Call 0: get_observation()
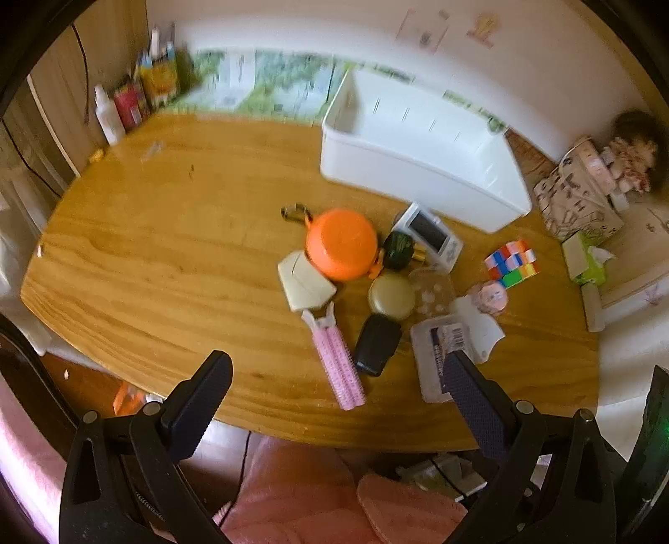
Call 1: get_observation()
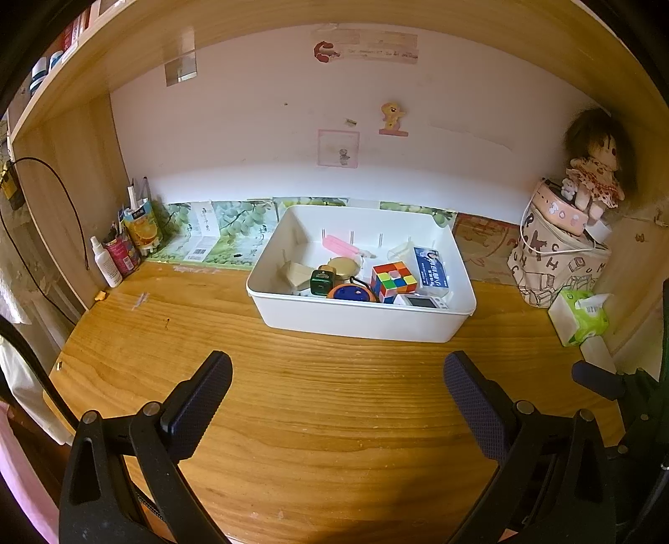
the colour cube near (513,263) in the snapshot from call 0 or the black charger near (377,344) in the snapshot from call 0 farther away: the colour cube
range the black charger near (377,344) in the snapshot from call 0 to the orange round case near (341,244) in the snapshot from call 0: 103mm
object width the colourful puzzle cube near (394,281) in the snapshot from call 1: 68mm
